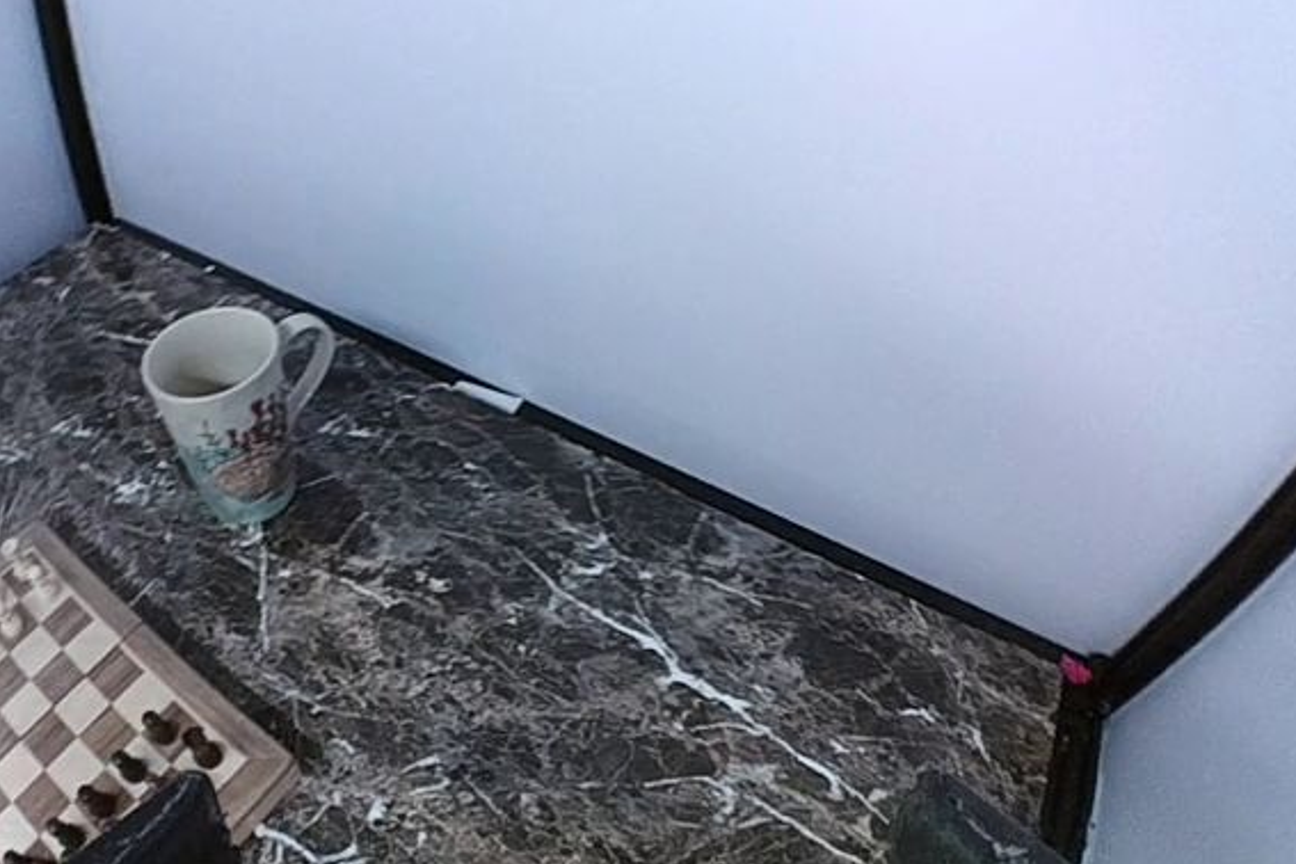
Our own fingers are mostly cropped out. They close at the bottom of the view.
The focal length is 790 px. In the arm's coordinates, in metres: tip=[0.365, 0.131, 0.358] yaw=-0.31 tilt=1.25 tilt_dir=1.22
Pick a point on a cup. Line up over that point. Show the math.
Cup: at (227, 405)
Where the gripper would land: below the picture
Offset right in the picture ≈ -0.185 m
Offset up in the picture ≈ 0.304 m
Picture right, in the arm's axes = (cos(yaw), sin(yaw)) = (cos(-0.31), sin(-0.31)) = (0.952, -0.305)
Picture up, in the arm's axes = (-sin(yaw), cos(yaw)) = (0.305, 0.952)
Move = offset right × picture right + offset up × picture up = -0.185 × (0.952, -0.305) + 0.304 × (0.305, 0.952) = (-0.083, 0.346) m
New position = tip + move = (0.365, 0.131) + (-0.083, 0.346) = (0.282, 0.477) m
Distance to move = √((-0.083)² + 0.346²) = 0.356 m
Lined up before moving (within 0.02 m)? 0.356 ≥ 0.02, so no
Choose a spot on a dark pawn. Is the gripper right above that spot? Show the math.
Dark pawn: at (206, 755)
Where the gripper would land: below the picture
Offset right in the picture ≈ -0.171 m
Offset up in the picture ≈ 0.118 m
Picture right, in the arm's axes = (cos(yaw), sin(yaw)) = (cos(-0.31), sin(-0.31)) = (0.952, -0.305)
Picture up, in the arm's axes = (-sin(yaw), cos(yaw)) = (0.305, 0.952)
Move = offset right × picture right + offset up × picture up = -0.171 × (0.952, -0.305) + 0.118 × (0.305, 0.952) = (-0.127, 0.164) m
New position = tip + move = (0.365, 0.131) + (-0.127, 0.164) = (0.238, 0.295) m
Distance to move = √((-0.127)² + 0.164²) = 0.207 m
Lined up (within 0.02 m)? 0.207 ≥ 0.02, so no
